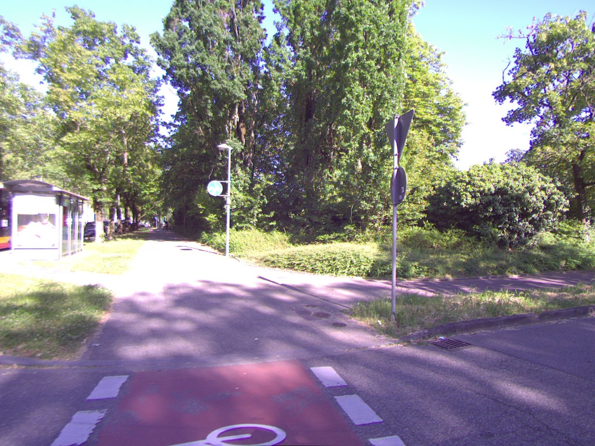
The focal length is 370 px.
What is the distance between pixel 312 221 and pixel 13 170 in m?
70.7

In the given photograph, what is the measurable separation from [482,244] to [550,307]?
715 centimetres

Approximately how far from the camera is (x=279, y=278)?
945cm

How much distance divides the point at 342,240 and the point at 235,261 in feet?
12.7

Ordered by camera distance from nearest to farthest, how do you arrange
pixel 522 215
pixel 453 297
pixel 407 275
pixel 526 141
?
pixel 453 297, pixel 407 275, pixel 522 215, pixel 526 141

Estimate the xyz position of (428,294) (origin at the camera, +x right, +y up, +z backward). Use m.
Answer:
(2.84, -1.49, -7.95)

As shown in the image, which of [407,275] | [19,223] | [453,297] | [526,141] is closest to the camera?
[453,297]

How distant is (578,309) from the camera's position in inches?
271

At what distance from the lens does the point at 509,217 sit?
45.8 ft

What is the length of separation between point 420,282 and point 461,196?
17.2 ft

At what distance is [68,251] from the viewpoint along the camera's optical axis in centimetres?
1547

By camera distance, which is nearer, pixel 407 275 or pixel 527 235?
pixel 407 275

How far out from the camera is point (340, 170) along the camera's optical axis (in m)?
13.9

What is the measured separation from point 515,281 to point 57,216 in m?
15.2

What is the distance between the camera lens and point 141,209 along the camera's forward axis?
243ft

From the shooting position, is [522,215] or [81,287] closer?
[81,287]

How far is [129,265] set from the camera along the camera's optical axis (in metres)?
11.5

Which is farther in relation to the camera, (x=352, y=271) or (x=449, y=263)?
(x=449, y=263)

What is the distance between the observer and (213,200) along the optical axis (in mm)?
24242

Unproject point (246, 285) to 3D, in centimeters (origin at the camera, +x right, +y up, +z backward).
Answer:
(-119, -141, -856)

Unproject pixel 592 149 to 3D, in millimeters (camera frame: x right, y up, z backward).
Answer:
(10472, 2516, -13121)

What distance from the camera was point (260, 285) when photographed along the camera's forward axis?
27.8 ft

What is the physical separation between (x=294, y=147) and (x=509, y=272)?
417 inches
